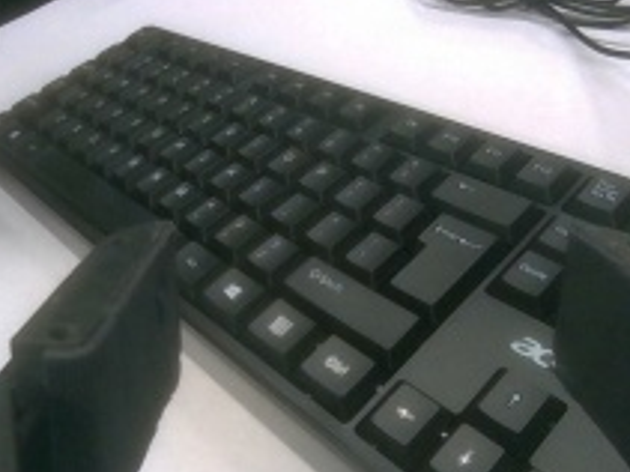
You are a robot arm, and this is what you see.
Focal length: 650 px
[INFO] depth reading for the spot at pixel [171, 198] (cm): 25.4
[INFO] distance from camera to the spot at pixel [410, 410] (cm): 16.6
[INFO] farthest of the spot at pixel [622, 449] and the spot at pixel [586, 222]: spot at pixel [586, 222]
[INFO] the spot at pixel [312, 303] vs the spot at pixel [138, 19] closest: spot at pixel [312, 303]
[INFO] range to the spot at pixel [303, 279] (cm): 20.7
